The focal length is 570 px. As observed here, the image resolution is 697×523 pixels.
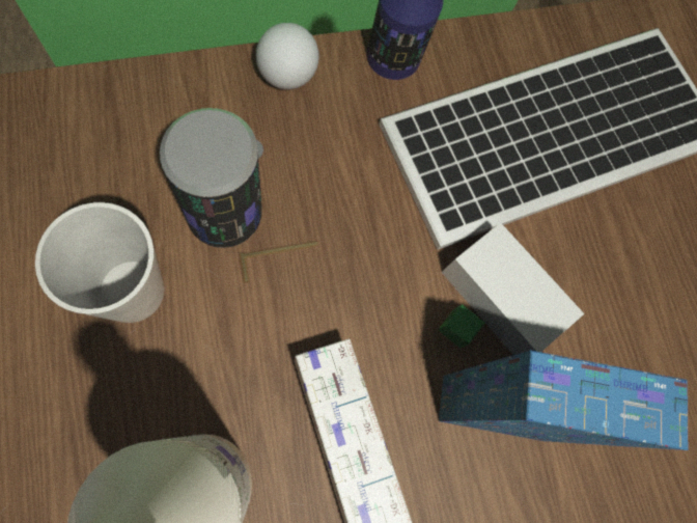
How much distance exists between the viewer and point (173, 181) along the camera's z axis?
368mm

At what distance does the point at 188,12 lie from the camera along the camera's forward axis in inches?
33.62

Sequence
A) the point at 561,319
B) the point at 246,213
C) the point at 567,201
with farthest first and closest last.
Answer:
the point at 567,201
the point at 561,319
the point at 246,213

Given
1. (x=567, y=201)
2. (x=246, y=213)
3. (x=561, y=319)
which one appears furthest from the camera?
(x=567, y=201)

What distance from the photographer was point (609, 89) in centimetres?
55.7

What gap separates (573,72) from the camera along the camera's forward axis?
0.554m

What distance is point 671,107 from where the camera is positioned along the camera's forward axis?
559mm

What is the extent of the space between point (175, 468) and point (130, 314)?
19.4cm

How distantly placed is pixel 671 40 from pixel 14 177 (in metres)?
0.647

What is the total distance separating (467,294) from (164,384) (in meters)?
0.260

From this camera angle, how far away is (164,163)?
36.9cm

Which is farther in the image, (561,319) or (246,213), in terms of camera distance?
(561,319)

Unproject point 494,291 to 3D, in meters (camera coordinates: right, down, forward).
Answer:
(0.114, 0.023, 0.458)

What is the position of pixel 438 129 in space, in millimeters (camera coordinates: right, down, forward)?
(80, -119, 519)

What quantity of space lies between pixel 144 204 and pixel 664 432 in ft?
1.341

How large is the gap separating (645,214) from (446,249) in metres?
0.191

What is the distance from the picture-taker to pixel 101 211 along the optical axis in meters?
0.381

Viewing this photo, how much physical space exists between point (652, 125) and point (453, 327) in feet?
0.924

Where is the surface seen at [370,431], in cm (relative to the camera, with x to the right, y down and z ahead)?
(1.6, 12.4, 41.7)

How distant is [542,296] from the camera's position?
0.462m

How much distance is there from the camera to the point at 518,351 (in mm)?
475
